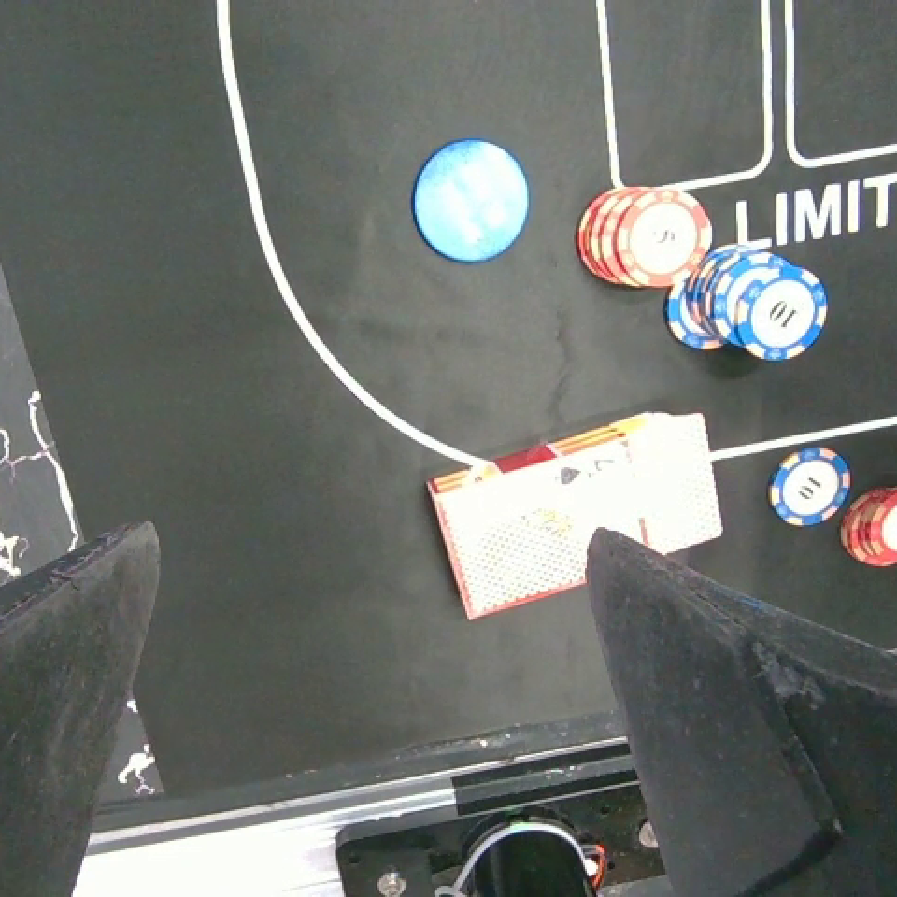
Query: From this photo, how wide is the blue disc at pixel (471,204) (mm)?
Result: 48mm.
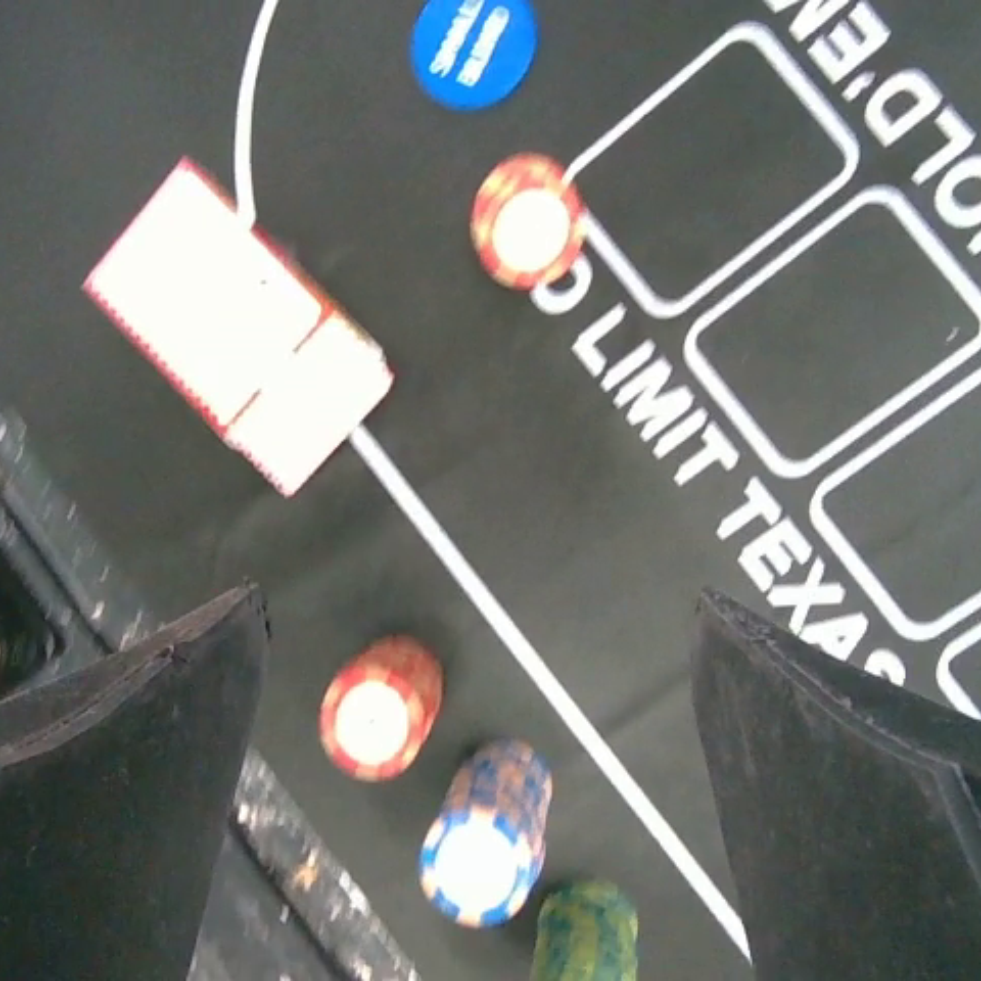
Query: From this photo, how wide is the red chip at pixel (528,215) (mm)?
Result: 42mm.
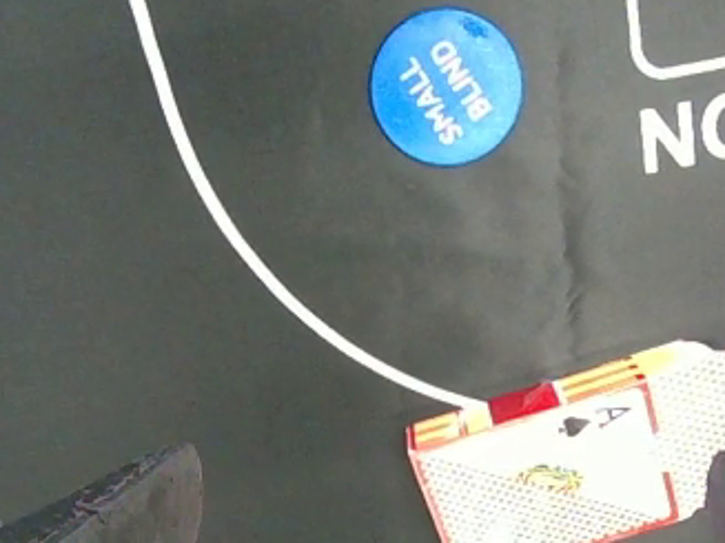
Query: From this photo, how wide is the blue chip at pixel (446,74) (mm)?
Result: 49mm.
